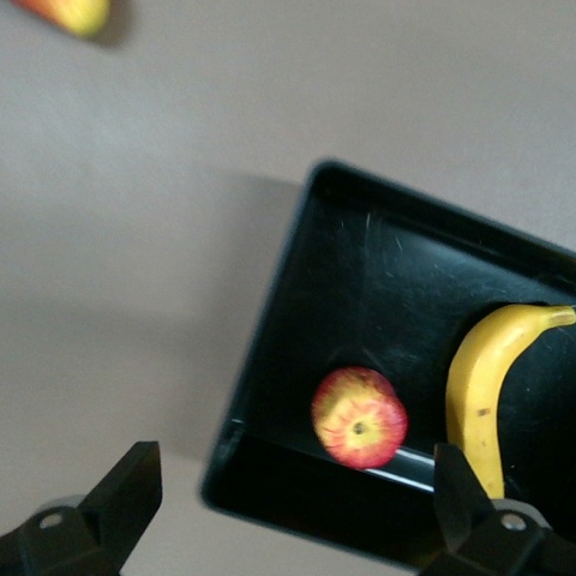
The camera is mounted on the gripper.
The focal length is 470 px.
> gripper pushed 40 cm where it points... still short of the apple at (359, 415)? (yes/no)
No
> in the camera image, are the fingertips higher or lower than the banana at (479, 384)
Lower
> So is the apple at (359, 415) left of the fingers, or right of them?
Right
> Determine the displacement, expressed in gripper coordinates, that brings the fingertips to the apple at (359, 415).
Right: 3.4 cm, down: 4.2 cm and forward: 17.0 cm
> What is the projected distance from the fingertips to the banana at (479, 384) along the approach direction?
~19.7 cm
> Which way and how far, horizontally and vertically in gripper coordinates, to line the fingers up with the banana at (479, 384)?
Right: 12.9 cm and down: 2.7 cm
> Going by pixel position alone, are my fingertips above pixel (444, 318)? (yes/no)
No
